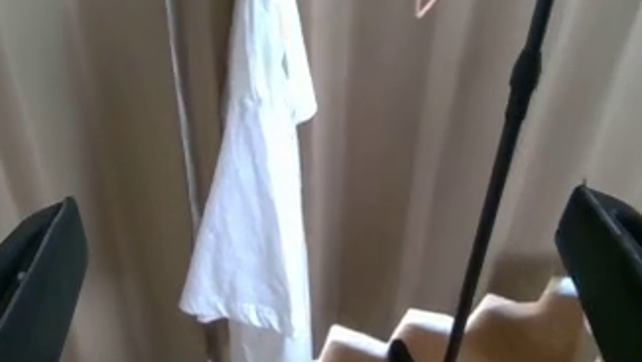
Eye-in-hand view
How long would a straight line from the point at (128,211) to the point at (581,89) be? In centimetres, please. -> 83.8 centimetres
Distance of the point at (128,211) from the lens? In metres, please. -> The point at (128,211) sits about 1.039 metres away.
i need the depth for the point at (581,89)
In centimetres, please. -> The depth is 122.9 centimetres.
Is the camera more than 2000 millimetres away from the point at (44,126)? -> No.
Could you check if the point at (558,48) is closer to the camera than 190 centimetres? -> Yes.
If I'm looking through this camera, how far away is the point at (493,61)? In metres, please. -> Depth: 1.139 metres.
